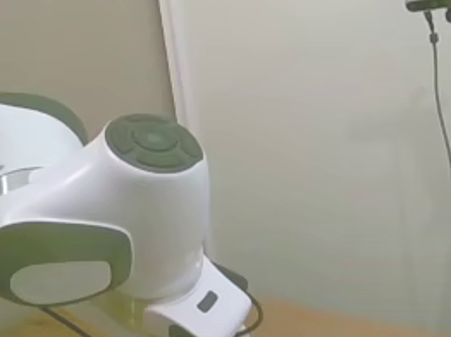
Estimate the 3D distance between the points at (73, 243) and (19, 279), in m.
0.045
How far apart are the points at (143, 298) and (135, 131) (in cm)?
14.0
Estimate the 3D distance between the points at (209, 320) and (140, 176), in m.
0.156
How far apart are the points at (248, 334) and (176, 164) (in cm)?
19.9
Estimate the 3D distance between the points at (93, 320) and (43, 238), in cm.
21.4
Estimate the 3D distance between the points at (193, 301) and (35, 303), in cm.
13.3
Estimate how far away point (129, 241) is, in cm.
47.9
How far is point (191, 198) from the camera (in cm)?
48.1
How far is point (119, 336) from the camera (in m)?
0.636
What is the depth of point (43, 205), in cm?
45.8
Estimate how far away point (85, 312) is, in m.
0.644
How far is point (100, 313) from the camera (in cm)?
63.1
